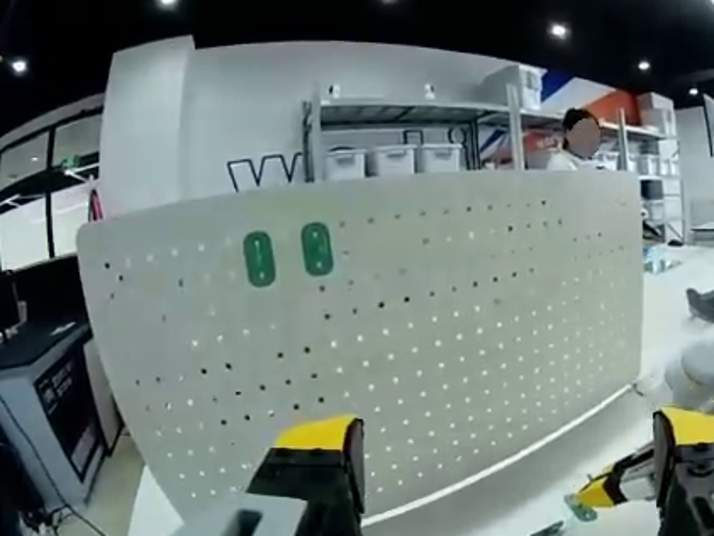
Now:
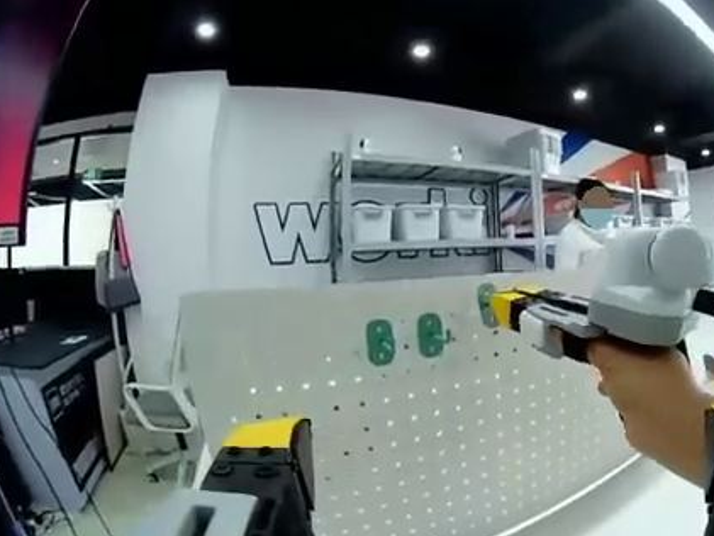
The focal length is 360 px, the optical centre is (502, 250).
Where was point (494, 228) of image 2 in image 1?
[473, 166]
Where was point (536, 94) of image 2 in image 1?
[513, 31]
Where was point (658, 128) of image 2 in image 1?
[643, 65]
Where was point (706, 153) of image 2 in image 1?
[694, 92]
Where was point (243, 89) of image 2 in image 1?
[210, 50]
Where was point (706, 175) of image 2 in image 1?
[694, 113]
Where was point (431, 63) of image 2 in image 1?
[400, 4]
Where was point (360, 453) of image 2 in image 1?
[252, 394]
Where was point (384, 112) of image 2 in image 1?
[355, 57]
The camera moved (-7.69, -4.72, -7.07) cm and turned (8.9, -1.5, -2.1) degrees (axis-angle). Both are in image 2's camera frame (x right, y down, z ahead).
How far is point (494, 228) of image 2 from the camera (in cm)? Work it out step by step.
In image 1: (473, 166)
Lens distortion: small
Without the rotation = (473, 166) rotated by (-8.9, 1.5, 2.1) degrees = (485, 223)
Disparity in x = 485 - 494 = -9 px, too small to triangulate
Estimated depth: about 329.4 cm
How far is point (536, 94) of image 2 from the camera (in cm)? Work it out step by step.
In image 1: (513, 31)
Lens distortion: too large to triangulate
Estimated depth: about 349.4 cm
